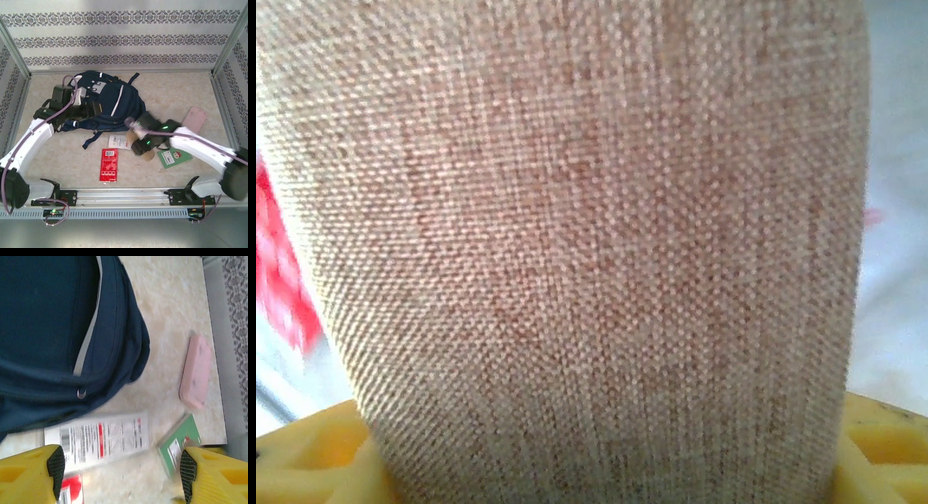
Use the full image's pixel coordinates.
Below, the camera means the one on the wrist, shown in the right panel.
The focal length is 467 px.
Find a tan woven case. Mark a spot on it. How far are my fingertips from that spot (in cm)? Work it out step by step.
Where the fingertips would meet: pixel (622, 401), depth ≈ 9.3 cm
Tan woven case: pixel (572, 208), depth ≈ 5.2 cm
Forward = object depth - fingertip depth = 5.2 - 9.3 = -4.1 cm
Right of the fingertips ≈ -0.6 cm
Down from the fingertips ≈ -3.7 cm
Straight-line distance = √(forward² + right² + down²) = √((-4.1)² + (-0.6)² + (-3.7)²) = 5.6 cm
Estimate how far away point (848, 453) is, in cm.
6.2
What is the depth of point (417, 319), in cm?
5.5
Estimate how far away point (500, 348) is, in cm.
5.6
